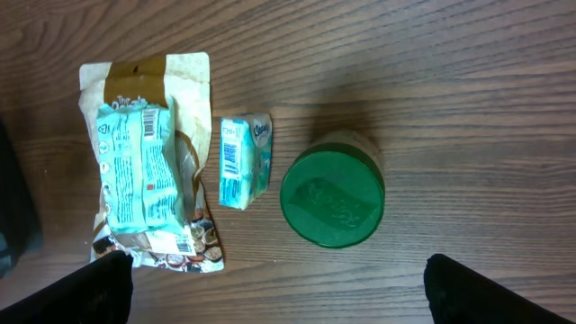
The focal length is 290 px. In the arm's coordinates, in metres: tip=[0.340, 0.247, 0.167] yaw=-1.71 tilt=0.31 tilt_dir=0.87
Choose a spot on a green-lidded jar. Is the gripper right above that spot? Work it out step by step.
Green-lidded jar: at (333, 183)
Where the gripper would land: (324, 180)
Error right in the image ~ 0.006 m
Error up in the image ~ -0.001 m
Image right, in the arm's axes = (cos(yaw), sin(yaw)) = (cos(-1.71), sin(-1.71)) = (-0.139, -0.990)
Image up, in the arm's axes = (-sin(yaw), cos(yaw)) = (0.990, -0.139)
Move = error right * image right + error up * image up = 0.006 * (-0.139, -0.990) + (-0.001) * (0.990, -0.139) = (-0.002, -0.006) m
Target = tip + move = (0.340, 0.247) + (-0.002, -0.006) = (0.338, 0.241) m
Distance to move = sqrt((-0.002)**2 + (-0.006)**2) = 0.006 m
Lined up (within 0.02 m)? 0.006 < 0.02, so yes
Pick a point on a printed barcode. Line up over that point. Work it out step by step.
Printed barcode: at (150, 112)
Where the gripper would land: (324, 180)
Error right in the image ~ -0.167 m
Error up in the image ~ 0.031 m
Image right, in the arm's axes = (cos(yaw), sin(yaw)) = (cos(-1.71), sin(-1.71)) = (-0.139, -0.990)
Image up, in the arm's axes = (-sin(yaw), cos(yaw)) = (0.990, -0.139)
Move = error right * image right + error up * image up = -0.167 * (-0.139, -0.990) + 0.031 * (0.990, -0.139) = (0.054, 0.161) m
Target = tip + move = (0.340, 0.247) + (0.054, 0.161) = (0.394, 0.408) m
Distance to move = sqrt(0.054**2 + 0.161**2) = 0.170 m
Lined up before the move (within 0.02 m)? 0.170 >= 0.02, so no
